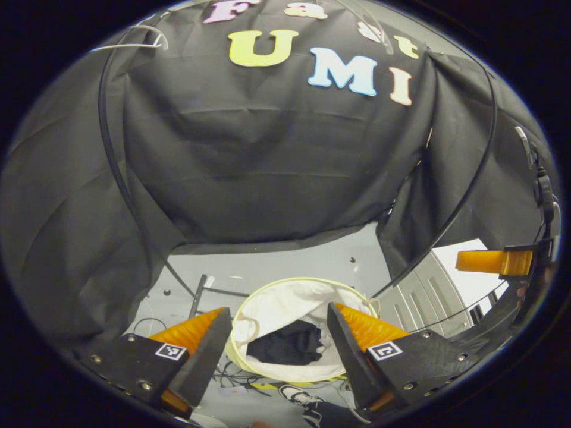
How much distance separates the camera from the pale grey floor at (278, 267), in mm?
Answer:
1006
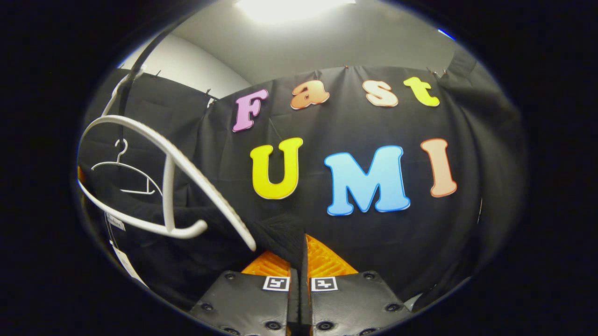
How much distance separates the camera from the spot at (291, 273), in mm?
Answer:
73
